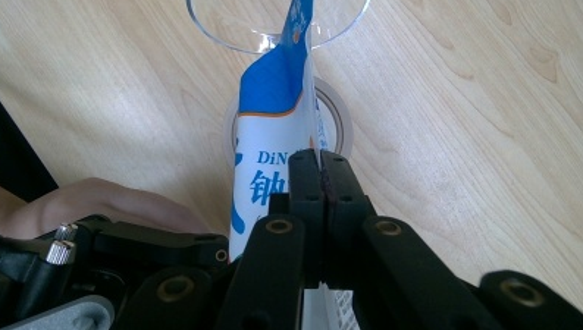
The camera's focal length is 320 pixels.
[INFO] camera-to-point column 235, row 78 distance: 28.4 centimetres
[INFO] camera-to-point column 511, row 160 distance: 29.0 centimetres
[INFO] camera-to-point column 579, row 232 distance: 29.2 centimetres
